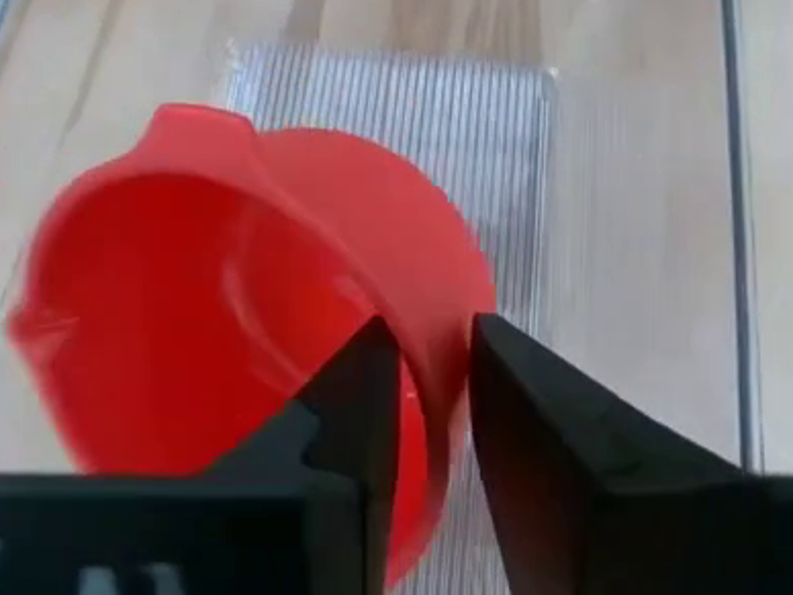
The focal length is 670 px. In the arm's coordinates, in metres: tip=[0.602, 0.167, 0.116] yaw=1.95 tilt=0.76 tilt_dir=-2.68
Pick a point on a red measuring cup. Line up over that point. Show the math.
Red measuring cup: pixel (223, 301)
Where the gripper would land: (440, 345)
Error right in the picture ≈ -0.048 m
Error up in the picture ≈ 0.019 m
Picture right, in the arm's axes = (cos(yaw), sin(yaw)) = (cos(1.95), sin(1.95)) = (-0.370, 0.929)
Picture up, in the arm's axes = (-sin(yaw), cos(yaw)) = (-0.929, -0.370)
Move = error right × picture right + error up × picture up = -0.048 × (-0.370, 0.929) + 0.019 × (-0.929, -0.370) = (0.000, -0.052) m
Target = tip + move = (0.602, 0.167) + (0.000, -0.052) = (0.602, 0.115) m
Distance to move = √(0.000² + (-0.052)²) = 0.052 m
Lined up to begin with (within 0.02 m)? 0.052 ≥ 0.02, so no
